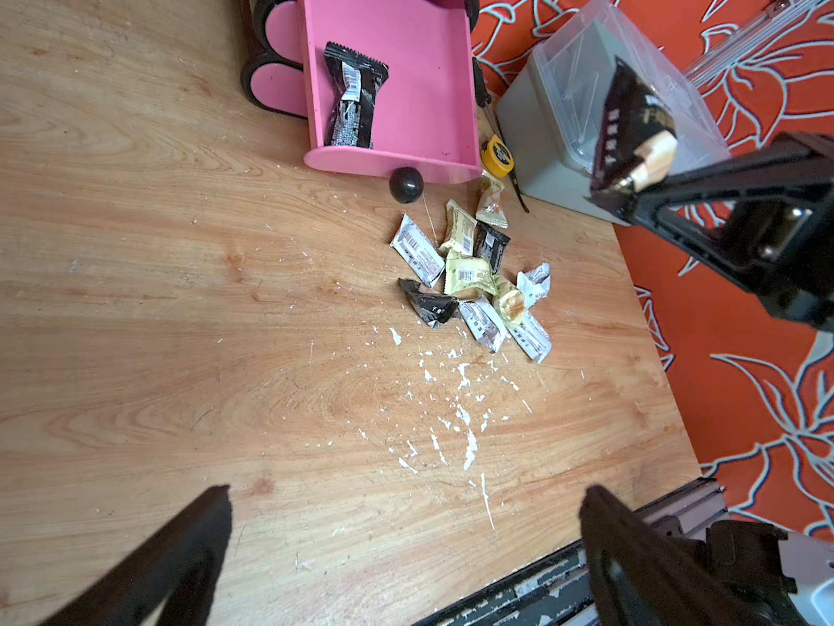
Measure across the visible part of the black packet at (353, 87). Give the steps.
True span ~ 8.0 cm
Edges: (350, 145), (356, 52)
Span in pixels = sqrt((356 - 350)**2 + (145 - 52)**2) = 93 px
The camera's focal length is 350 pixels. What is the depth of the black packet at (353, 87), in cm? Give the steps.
Distance from the camera = focal length * true span / span in pixels = 350 * 8.0 / 93 = 30.1 cm
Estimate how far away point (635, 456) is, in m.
0.532
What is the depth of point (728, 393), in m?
0.648
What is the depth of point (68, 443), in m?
0.209
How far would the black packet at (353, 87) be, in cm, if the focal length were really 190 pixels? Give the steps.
Distance from the camera = focal length * true span / span in pixels = 190 * 8.0 / 93 = 16.3 cm
